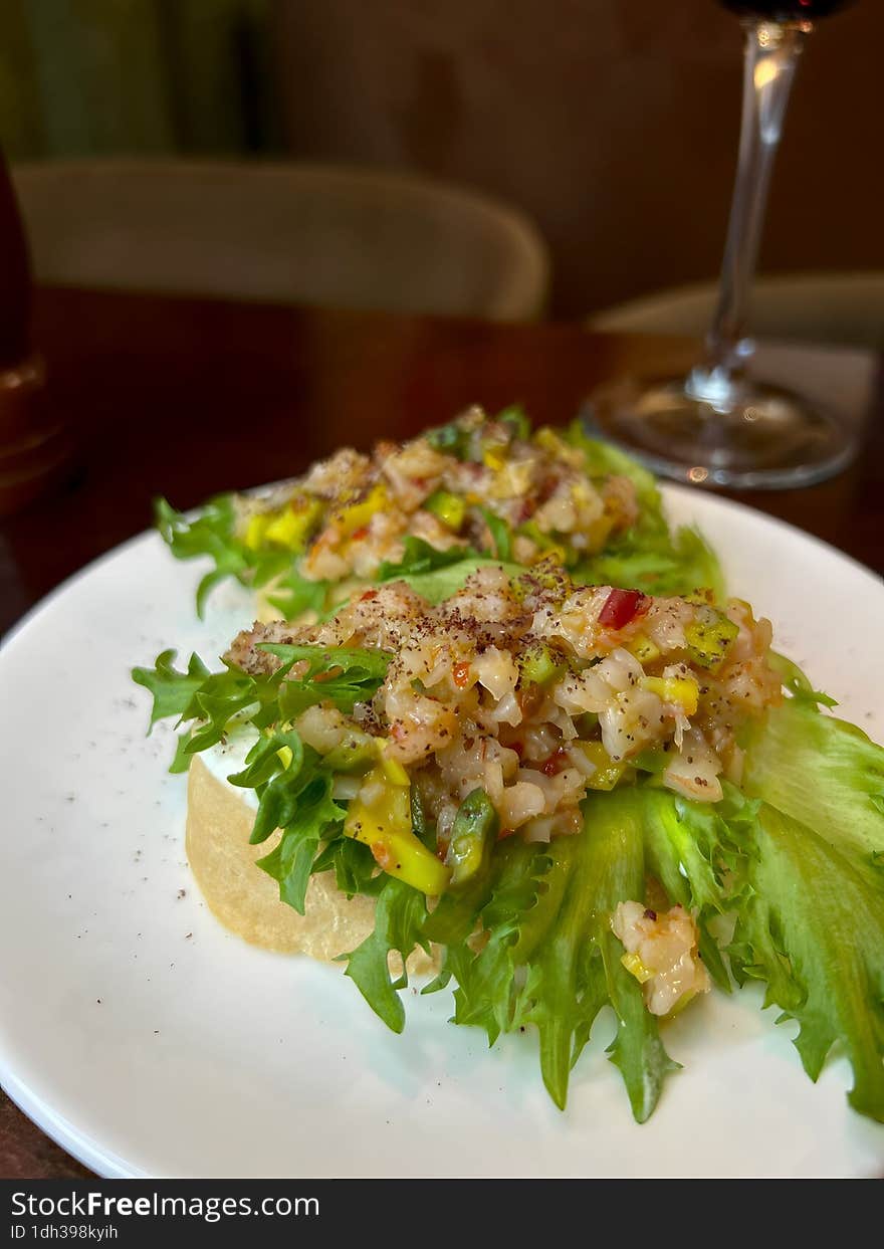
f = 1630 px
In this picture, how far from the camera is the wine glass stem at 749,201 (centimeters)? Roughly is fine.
~47 centimeters.
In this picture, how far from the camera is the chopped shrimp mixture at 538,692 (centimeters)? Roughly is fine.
~30 centimeters.
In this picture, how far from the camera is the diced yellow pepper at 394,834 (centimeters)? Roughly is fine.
~29 centimeters.
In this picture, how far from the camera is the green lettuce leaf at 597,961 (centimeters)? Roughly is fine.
~29 centimeters.
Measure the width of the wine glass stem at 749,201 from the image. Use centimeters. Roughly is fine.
~1 centimeter.
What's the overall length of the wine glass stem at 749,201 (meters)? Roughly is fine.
~0.11 meters.
